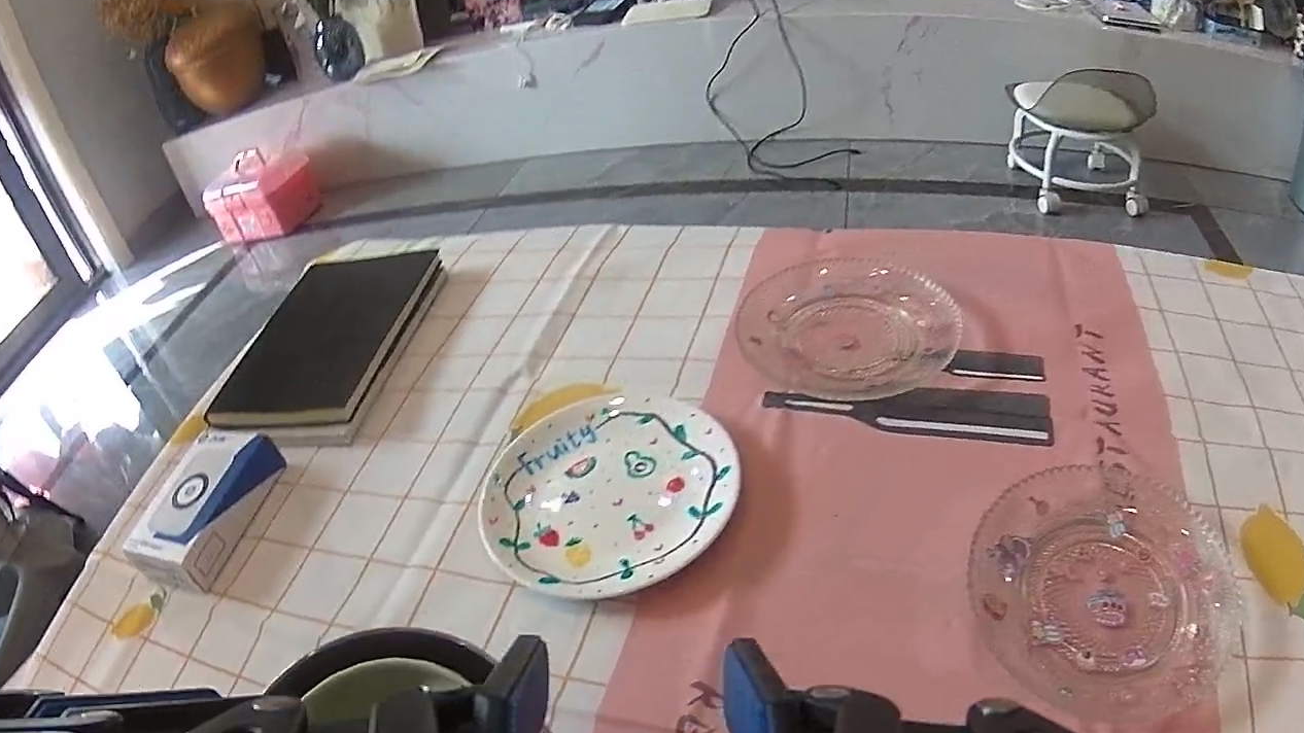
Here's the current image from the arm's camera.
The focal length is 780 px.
Query: Is the plate at pixel (607, 496) less than 10 inches wide?
(A) Yes (B) No
Result: A
Query: In the image, to move the black notebook to the plate at pixel (607, 496), is the direction down or up?
(A) up (B) down
Result: B
Query: Find the plate at pixel (607, 496) in the image. Is the black notebook to the right or left of it?
(A) right (B) left
Result: B
